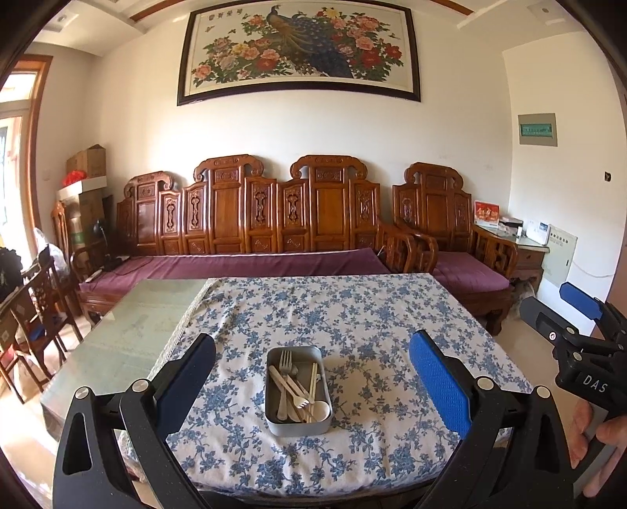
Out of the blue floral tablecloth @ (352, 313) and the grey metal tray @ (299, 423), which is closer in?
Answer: grey metal tray
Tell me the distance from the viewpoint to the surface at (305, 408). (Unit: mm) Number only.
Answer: 412
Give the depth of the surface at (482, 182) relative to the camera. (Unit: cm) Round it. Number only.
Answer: 159
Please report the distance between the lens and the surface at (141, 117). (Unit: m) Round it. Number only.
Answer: 1.30
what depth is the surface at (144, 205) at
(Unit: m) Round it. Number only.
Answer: 1.53
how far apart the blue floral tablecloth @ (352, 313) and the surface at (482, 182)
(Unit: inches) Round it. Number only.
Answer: 70
